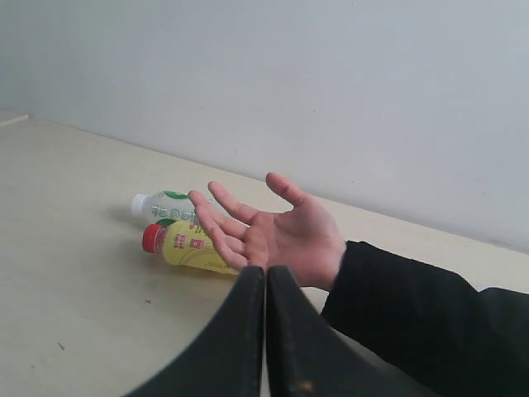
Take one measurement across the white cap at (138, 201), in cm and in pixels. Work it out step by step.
Real span: about 3.6 cm
Opposite edges: (133, 215), (142, 193)
Span in pixels = sqrt((142 - 133)^2 + (215 - 193)^2) = 24 px
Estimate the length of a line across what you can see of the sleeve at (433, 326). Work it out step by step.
Real span: about 9.5 cm
Opposite edges: (416, 380), (451, 272)
Span in pixels = sqrt((451 - 416)^2 + (380 - 272)^2) = 114 px
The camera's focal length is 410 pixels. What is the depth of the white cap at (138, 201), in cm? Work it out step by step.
Distance from the camera = focal length * real span / span in pixels = 410 * 3.6 / 24 = 61.5 cm
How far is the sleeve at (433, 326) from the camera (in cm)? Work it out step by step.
Distance from the camera = focal length * real span / span in pixels = 410 * 9.5 / 114 = 34.2 cm
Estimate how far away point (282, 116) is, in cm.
76.5
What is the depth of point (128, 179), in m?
0.802
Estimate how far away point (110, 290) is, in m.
0.531
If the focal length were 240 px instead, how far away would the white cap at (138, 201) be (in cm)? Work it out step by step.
Distance from the camera = focal length * real span / span in pixels = 240 * 3.6 / 24 = 36.0 cm
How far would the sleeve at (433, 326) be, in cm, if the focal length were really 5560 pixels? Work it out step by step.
Distance from the camera = focal length * real span / span in pixels = 5560 * 9.5 / 114 = 463.3 cm
